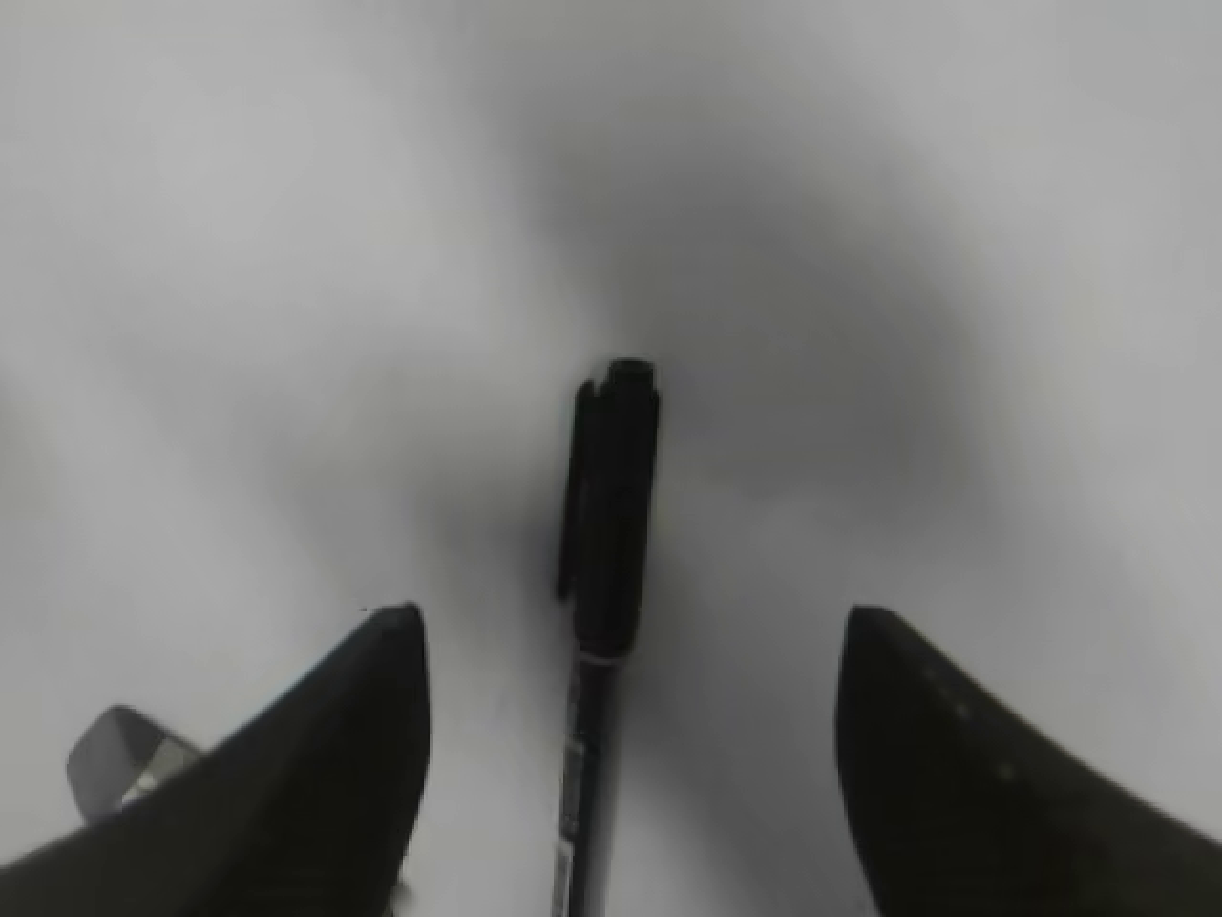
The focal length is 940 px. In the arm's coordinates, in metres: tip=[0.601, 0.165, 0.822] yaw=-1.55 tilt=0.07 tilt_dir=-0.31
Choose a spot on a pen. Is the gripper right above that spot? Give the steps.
Pen: at (604, 530)
Going straight down, the gripper lands at: (621, 554)
Offset right in the image ≈ -0.003 m
Offset up in the image ≈ 0.004 m
Image right, in the arm's axes = (cos(yaw), sin(yaw)) = (cos(-1.55), sin(-1.55)) = (0.021, -1.000)
Image up, in the arm's axes = (-sin(yaw), cos(yaw)) = (1.000, 0.021)
Move = offset right × image right + offset up × image up = -0.003 × (0.021, -1.000) + 0.004 × (1.000, 0.021) = (0.004, 0.003) m
New position = tip + move = (0.601, 0.165) + (0.004, 0.003) = (0.605, 0.168) m
Length of the move = √(0.004² + 0.003²) = 0.005 m
Lined up (within 0.02 m)? 0.005 < 0.02, so yes
